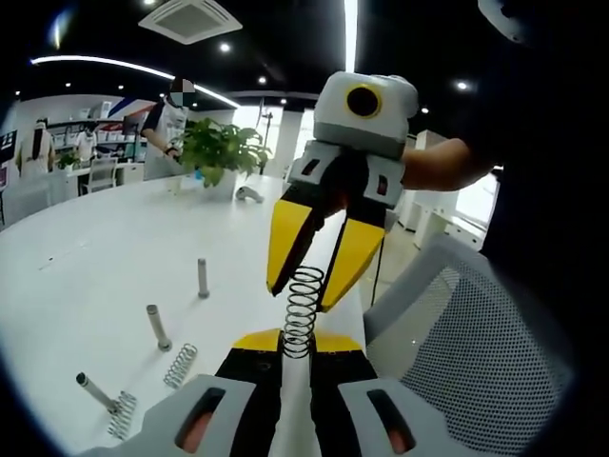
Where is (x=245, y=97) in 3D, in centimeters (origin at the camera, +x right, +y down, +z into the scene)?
(-151.6, -373.9, 438.7)

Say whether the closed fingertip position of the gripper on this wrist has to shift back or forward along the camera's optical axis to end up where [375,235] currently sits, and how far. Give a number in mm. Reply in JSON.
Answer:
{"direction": "back", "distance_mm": 24}

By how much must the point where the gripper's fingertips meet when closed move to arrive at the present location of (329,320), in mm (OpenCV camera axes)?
(35, 58, 141)

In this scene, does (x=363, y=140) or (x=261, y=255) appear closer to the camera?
(x=363, y=140)

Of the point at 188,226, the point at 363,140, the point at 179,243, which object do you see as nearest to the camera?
the point at 363,140

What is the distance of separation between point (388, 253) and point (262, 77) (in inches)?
179.15

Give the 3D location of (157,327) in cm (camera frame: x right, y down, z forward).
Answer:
(-14.1, 9.1, 14.4)

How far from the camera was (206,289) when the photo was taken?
250 mm

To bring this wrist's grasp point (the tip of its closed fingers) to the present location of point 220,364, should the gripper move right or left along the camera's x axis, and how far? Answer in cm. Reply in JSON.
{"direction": "left", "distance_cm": 8.5}

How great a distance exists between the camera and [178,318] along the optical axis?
0.197 m

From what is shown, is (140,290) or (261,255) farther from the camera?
(261,255)

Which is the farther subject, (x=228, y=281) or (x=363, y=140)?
(x=228, y=281)

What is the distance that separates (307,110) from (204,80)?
9.407 ft

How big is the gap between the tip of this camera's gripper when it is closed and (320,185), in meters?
0.089

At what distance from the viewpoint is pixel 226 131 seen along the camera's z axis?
0.671 metres

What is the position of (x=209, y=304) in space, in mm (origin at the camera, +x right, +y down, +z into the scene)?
(-123, 92, 238)

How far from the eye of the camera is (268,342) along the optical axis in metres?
0.086

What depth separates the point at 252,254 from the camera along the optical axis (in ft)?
1.284

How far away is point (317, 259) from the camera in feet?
1.390

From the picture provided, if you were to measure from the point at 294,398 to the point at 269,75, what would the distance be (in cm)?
498.8

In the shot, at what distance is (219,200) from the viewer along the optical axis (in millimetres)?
742

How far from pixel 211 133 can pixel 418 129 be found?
5656mm

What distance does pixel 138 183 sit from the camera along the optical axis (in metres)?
0.878

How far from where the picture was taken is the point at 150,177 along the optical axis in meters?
1.085

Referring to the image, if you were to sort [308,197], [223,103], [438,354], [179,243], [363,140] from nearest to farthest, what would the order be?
[308,197] < [363,140] < [438,354] < [179,243] < [223,103]

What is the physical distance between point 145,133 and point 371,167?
143.8 cm

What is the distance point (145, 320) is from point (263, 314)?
157 mm
